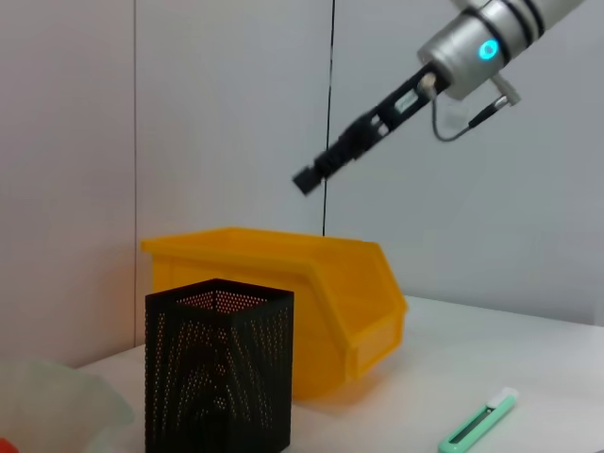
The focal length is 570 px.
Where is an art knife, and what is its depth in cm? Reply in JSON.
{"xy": [479, 423], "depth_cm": 43.3}
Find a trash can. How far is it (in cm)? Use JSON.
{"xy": [321, 303], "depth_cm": 44.7}
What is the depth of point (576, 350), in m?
0.64
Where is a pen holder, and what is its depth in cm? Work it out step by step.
Pixel: (218, 372)
Edge pixels: (145, 366), (292, 366)
Size in the image = 292 - 145 = 147 px
Actual size ≈ 9.6 cm
Depth = focal length · actual size / size in the image = 570 · 9.6 / 147 = 37.2 cm
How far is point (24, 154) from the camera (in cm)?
48.4
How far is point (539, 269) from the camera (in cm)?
79.4
